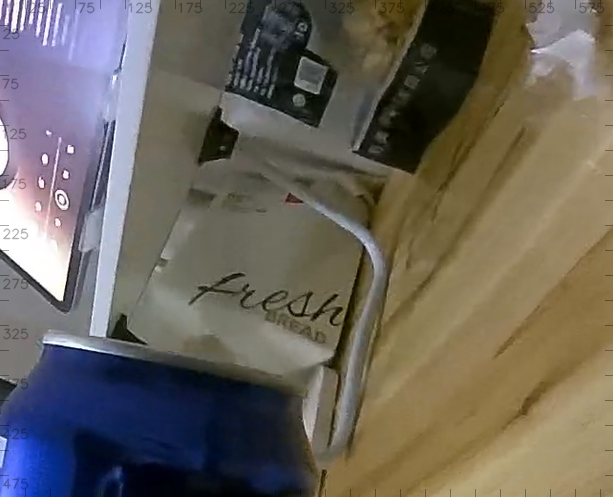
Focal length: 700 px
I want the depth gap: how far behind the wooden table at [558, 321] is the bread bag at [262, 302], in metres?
0.419 m.
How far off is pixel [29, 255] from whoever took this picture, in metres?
0.399 m.
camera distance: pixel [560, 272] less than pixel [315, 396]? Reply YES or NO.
YES.
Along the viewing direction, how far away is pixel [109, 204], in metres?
0.323 m.
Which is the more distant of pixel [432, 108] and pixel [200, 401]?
Pixel [432, 108].
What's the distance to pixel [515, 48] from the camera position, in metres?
0.506 m.
